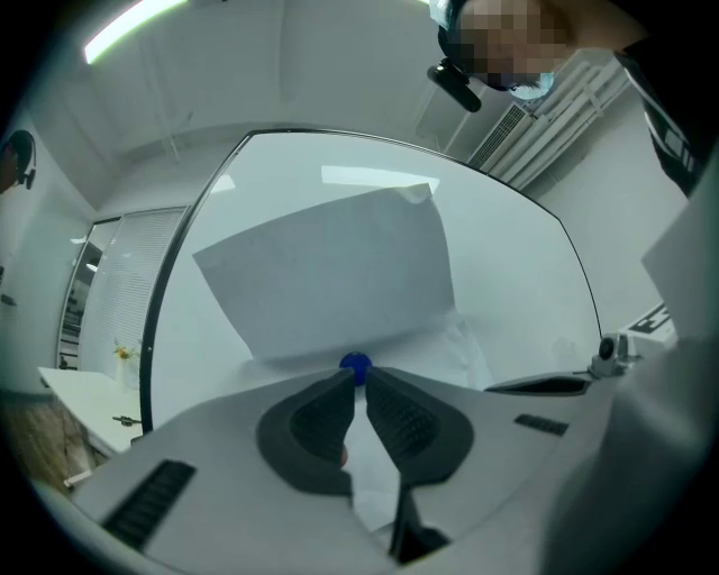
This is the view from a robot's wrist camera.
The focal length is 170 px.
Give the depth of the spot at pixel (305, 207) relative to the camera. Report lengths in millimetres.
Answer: approximately 194 millimetres
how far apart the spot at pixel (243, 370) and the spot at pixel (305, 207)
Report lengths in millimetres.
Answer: approximately 189 millimetres
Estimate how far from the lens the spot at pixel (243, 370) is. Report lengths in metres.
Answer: approximately 0.121 metres
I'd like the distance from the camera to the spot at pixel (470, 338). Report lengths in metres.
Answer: approximately 0.168 metres
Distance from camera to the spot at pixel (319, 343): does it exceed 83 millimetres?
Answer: yep
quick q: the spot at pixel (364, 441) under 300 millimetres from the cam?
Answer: yep
